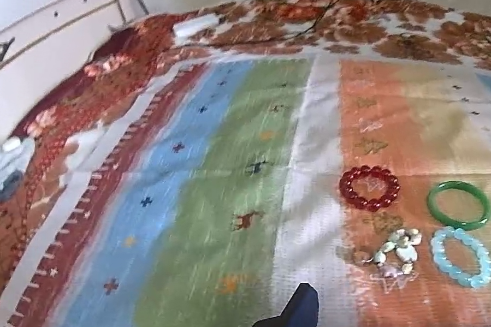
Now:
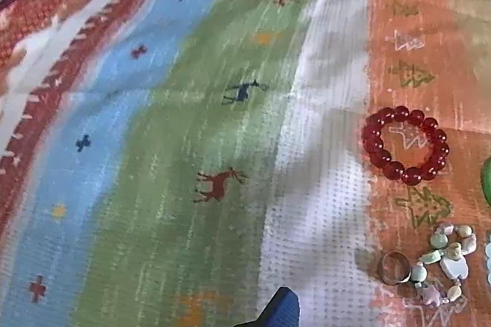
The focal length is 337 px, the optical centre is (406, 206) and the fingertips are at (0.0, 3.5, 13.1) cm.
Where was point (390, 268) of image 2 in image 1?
[360, 256]
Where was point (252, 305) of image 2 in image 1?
[268, 277]
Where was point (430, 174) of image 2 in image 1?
[386, 203]
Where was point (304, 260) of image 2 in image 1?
[302, 253]
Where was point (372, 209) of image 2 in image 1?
[347, 226]
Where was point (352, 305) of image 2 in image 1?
[334, 276]
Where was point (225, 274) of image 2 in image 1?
[251, 264]
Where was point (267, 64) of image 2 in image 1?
[271, 150]
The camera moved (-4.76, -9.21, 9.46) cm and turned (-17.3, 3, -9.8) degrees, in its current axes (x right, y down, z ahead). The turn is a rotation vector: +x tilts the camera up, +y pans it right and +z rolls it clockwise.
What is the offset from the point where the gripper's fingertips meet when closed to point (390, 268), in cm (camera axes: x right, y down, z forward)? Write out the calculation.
Match in image 1: (360, 256)
Lens distortion: small
Without the rotation = (360, 256) rotated by (17.3, -3, 9.8) degrees = (342, 144)
Parallax in y = 144 - 268 = -124 px
Pixels from centre = 144 - 206 = -62 px
Depth = (focal length * move down - pixels from centre * move ahead) / parallax = (337 * (-9.21) - (-62) * 9.46) / (-124) = (-3103.77 - (-586.52)) / (-124) = -2517.25 / (-124) = 20.3 cm
Right of the camera = (x - centre x) * depth / focal length = (390 - 406) * 20.3 / 337 = -1.0 cm
Down from the camera = (y - centre y) * depth / focal length = (268 - 206) * 20.3 / 337 = 3.7 cm
From the fingertips = (right, down, depth) - fingertips = (-1.0, 3.7, 20.3) - (0.0, 3.5, 13.1) = (-1.0, 0.2, 7.2) cm
Would the fingertips close on that exact spot? no
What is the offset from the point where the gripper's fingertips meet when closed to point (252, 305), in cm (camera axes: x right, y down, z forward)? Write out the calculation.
Match in image 1: (268, 277)
Lens distortion: large, but it mostly cancels out here
Without the rotation = (268, 277) rotated by (17.3, -3, 9.8) degrees = (246, 149)
Parallax in y = 149 - 305 = -156 px
Pixels from centre = 149 - 206 = -57 px
Depth = (focal length * move down - pixels from centre * move ahead) / parallax = (337 * (-9.21) - (-57) * 9.46) / (-156) = (-3103.77 - (-539.22)) / (-156) = -2564.55 / (-156) = 16.4 cm
Right of the camera ~ -8.4 cm
Down from the camera ~ 5.4 cm
From the fingertips = (right, down, depth) - fingertips = (-8.4, 5.4, 16.4) - (0.0, 3.5, 13.1) = (-8.4, 1.9, 3.3) cm
Would the fingertips close on that exact spot? no
